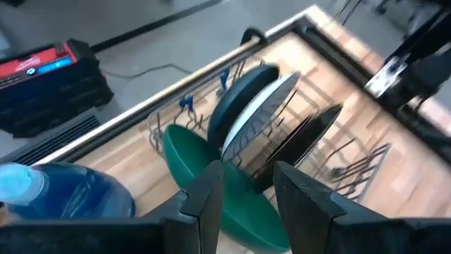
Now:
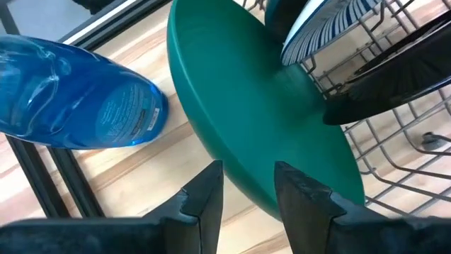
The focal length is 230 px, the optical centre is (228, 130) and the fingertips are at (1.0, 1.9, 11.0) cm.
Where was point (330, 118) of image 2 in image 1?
[258, 189]
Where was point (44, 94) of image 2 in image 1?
[80, 198]
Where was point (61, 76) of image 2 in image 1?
[91, 185]
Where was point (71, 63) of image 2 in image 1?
[94, 176]
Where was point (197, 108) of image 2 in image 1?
[190, 176]
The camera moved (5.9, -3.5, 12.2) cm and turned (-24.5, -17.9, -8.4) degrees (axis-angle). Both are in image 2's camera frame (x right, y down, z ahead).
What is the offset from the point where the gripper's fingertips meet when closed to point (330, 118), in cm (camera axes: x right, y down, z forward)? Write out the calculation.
Match in image 1: (258, 189)
Lens distortion: small
With the camera's turn undone = (258, 189) rotated by (24.5, 17.9, 8.4) degrees = (334, 99)
Parallax in y = 99 - 118 = -19 px
Pixels from centre = 99 - 130 = -31 px
Depth = (focal length × move down - pixels from centre × move ahead) / parallax = (230 × (-3.5) - (-31) × 12.2) / (-19) = (-805 - (-378.2)) / (-19) = -426.8 / (-19) = 22.5 cm
Right of the camera = (x - centre x) × depth / focal length = (330 - 228) × 22.5 / 230 = 10.0 cm
Down from the camera = (y - centre y) × depth / focal length = (118 - 130) × 22.5 / 230 = -1.2 cm
From the fingertips = (right, down, depth) - fingertips = (10.0, -1.2, 22.5) - (1.0, 1.9, 11.0) = (9.0, -3.1, 11.5) cm
Would the fingertips close on that exact spot? no
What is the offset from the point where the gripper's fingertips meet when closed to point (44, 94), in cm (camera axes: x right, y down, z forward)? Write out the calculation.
Match in image 1: (80, 198)
Lens distortion: small
With the camera's turn undone = (80, 198) rotated by (24.5, 17.9, 8.4) degrees = (168, 81)
Parallax in x = 168 - 44 = 124 px
Pixels from centre = 168 - 228 = -60 px
Depth = (focal length × move right - pixels from centre × move ahead) / parallax = (230 × 5.9 - (-60) × 12.2) / 124 = (1357 - (-732)) / 124 = 2089 / 124 = 16.8 cm
Right of the camera ≈ -13.6 cm
Down from the camera ≈ -2.7 cm
From the fingertips = (right, down, depth) - fingertips = (-13.6, -2.7, 16.8) - (1.0, 1.9, 11.0) = (-14.6, -4.6, 5.8) cm
Would the fingertips close on that exact spot? no
